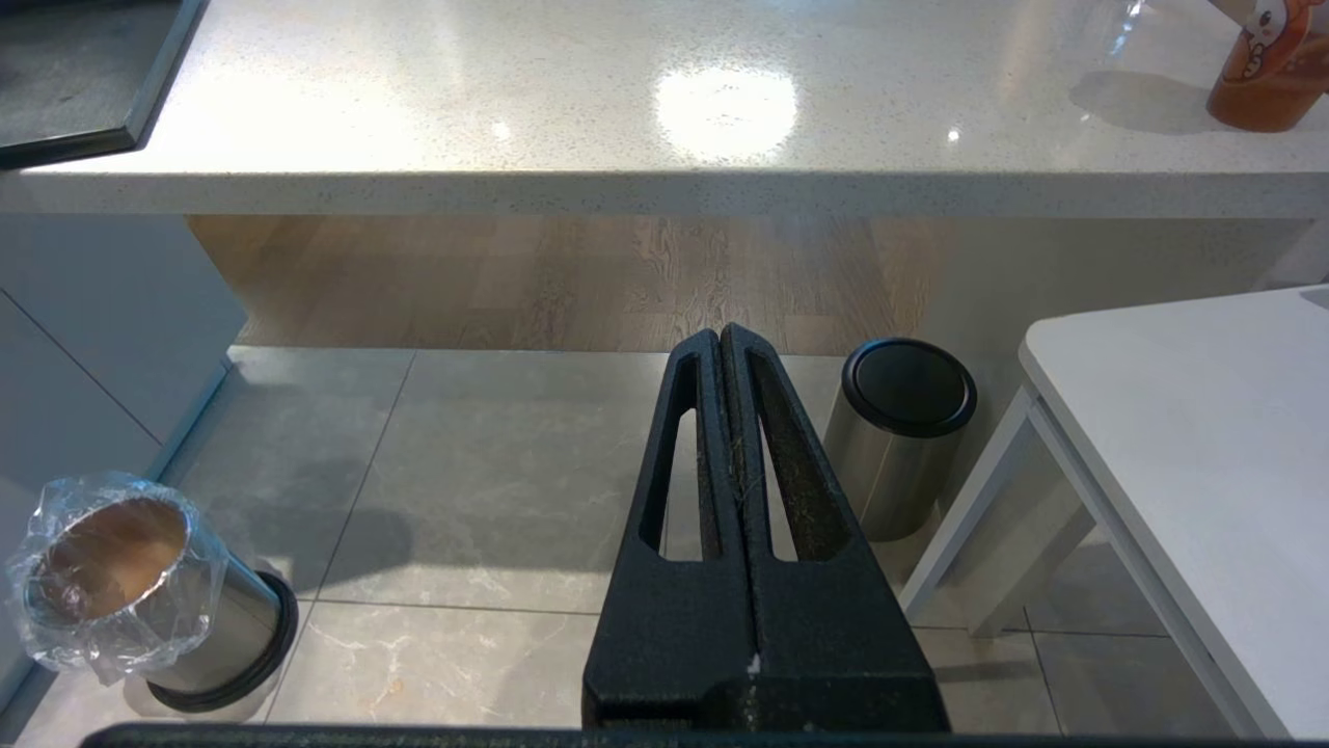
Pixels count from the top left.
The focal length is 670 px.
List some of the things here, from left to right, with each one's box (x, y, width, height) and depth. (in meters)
- black tray: [0, 0, 204, 168], 0.581 m
- white table: [0, 0, 1329, 218], 0.521 m
- metal trash can: [10, 474, 288, 239], 0.980 m
- metal trash can: [823, 338, 154, 203], 1.004 m
- white table: [901, 286, 428, 453], 0.456 m
- orange cup: [1208, 0, 121, 132], 0.466 m

